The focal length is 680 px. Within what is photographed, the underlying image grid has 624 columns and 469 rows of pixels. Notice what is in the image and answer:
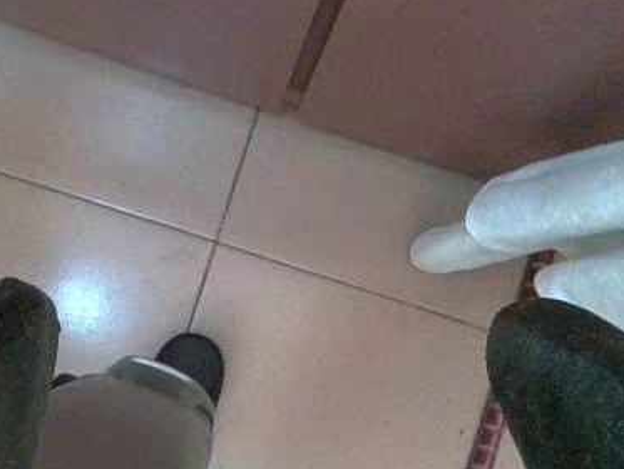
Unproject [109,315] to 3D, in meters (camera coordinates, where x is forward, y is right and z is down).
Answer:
(0.626, -0.195, 0.077)

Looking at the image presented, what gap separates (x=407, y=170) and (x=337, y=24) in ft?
0.84

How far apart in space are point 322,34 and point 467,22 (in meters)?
0.11

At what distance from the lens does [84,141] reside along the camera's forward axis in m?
0.64

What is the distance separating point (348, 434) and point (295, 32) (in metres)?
0.38

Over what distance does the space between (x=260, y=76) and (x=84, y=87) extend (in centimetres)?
19.3

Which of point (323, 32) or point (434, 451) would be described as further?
point (434, 451)

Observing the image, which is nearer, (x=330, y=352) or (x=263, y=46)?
(x=263, y=46)

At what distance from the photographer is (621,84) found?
0.42 meters

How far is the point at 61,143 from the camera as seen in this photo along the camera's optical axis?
0.63m

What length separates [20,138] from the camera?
630 mm

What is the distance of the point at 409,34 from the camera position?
1.398ft

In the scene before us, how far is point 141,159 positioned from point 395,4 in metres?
0.33

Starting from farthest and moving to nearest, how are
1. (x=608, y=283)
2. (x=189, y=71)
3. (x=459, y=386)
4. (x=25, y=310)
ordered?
1. (x=459, y=386)
2. (x=189, y=71)
3. (x=608, y=283)
4. (x=25, y=310)

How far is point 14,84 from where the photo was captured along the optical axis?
63.5cm

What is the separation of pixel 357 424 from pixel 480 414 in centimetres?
12.2

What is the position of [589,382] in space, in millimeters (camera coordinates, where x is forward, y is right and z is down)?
(78, 30, 16)

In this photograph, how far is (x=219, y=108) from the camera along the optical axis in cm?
65.1

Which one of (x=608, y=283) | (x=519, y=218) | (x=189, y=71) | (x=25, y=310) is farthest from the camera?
(x=189, y=71)

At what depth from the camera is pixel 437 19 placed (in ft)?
1.32

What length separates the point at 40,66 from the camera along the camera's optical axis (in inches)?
25.05

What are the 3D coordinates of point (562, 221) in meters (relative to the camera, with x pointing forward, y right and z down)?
(0.398, 0.139, -0.006)

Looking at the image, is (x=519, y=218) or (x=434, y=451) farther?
(x=434, y=451)
